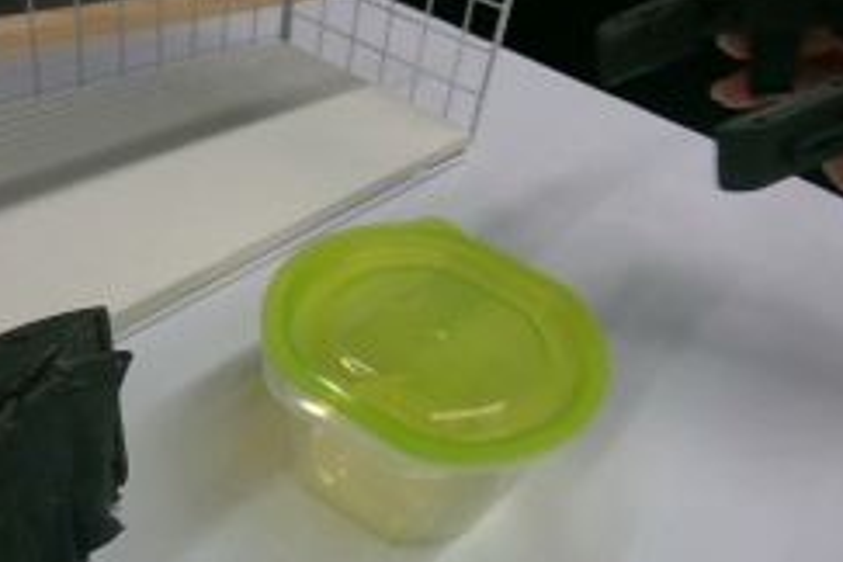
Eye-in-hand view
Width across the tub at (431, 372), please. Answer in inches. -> 4.0 inches
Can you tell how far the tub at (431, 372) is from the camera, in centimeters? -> 22.5 centimeters
